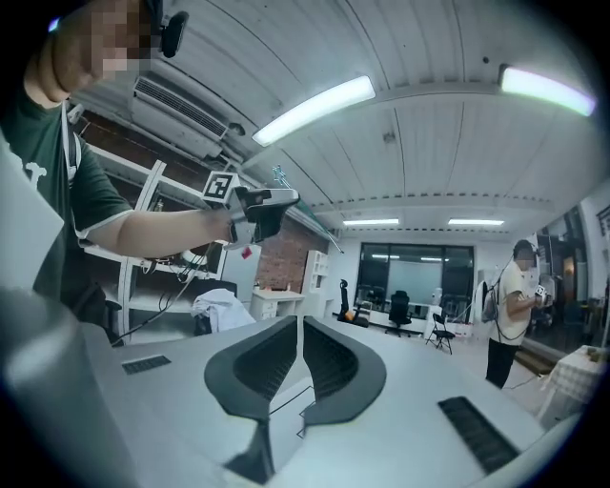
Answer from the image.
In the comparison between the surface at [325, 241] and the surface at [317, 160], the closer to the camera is the surface at [317, 160].
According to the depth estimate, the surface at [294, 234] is 3.77 m from the camera.
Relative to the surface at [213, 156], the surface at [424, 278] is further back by 1.78 m.
